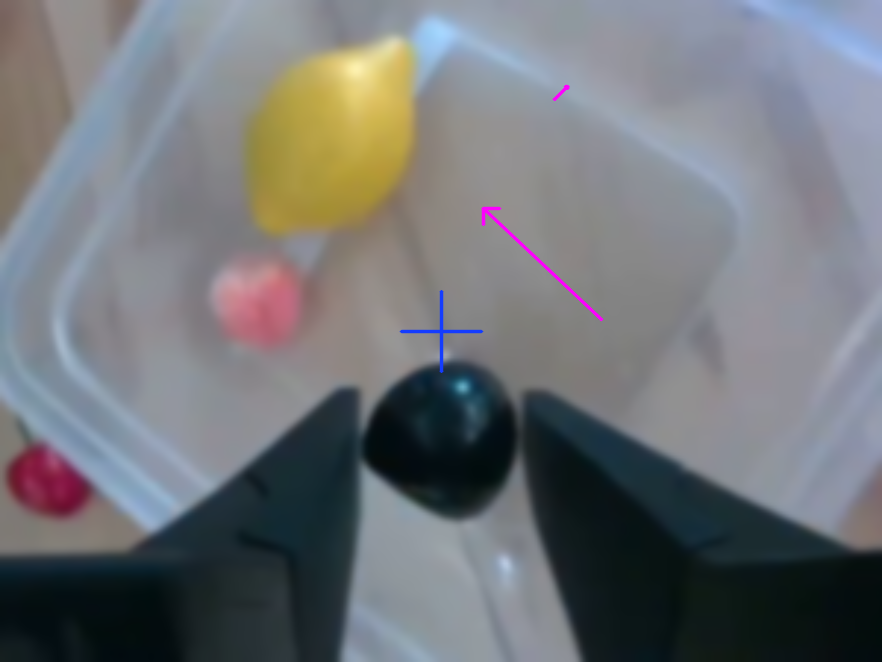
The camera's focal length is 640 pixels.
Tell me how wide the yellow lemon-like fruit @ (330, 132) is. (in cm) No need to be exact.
5 cm
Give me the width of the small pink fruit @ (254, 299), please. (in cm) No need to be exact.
3 cm
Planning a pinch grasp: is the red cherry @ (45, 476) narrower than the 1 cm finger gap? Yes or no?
no
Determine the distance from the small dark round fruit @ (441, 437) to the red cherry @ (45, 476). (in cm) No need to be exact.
16 cm
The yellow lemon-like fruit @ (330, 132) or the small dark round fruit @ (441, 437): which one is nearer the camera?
the small dark round fruit
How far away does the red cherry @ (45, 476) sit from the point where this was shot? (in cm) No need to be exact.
21 cm
